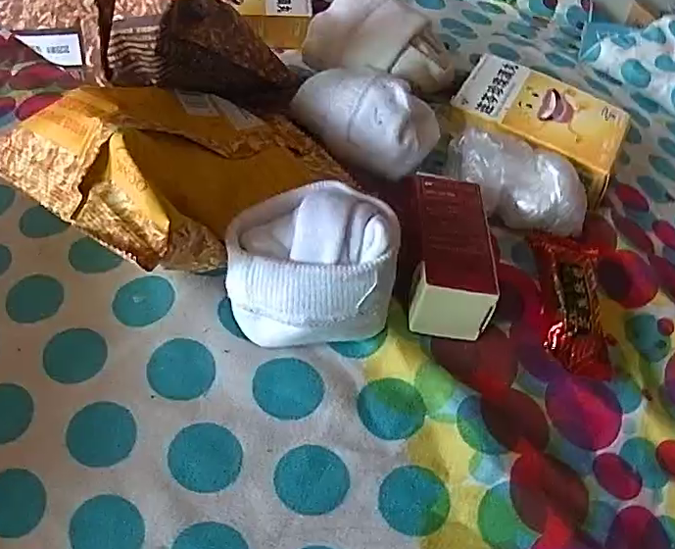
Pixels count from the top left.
[request] Which one's nearer, the golden foil packet at (141,167) or the yellow box at (542,118)?
[reply] the golden foil packet
[request] Using depth, how far is the red candy wrapper at (576,307) from the dark red box at (452,259) in mm?
[reply] approx. 58 mm
[request] How far from the rolled white sock at (313,276) is the golden foil packet at (141,167) in mm?
[reply] approx. 68 mm
[request] how far away is the rolled white sock at (313,276) from the camera in this shot
Measure in mm.
[reply] approx. 191 mm
[request] How much distance separates the camera from the red candy wrapper at (576,307) in mm?
[reply] approx. 229 mm
[request] Tell me the distance between the camera and the dark red box at (452,259). Measure in mm.
[reply] approx. 218 mm
[request] quick q: pixel (485,340) under 300 mm from the cam?
[reply] yep
[request] Depth check: which is nearer the camera, pixel (95,74) or pixel (659,490)?
[reply] pixel (659,490)
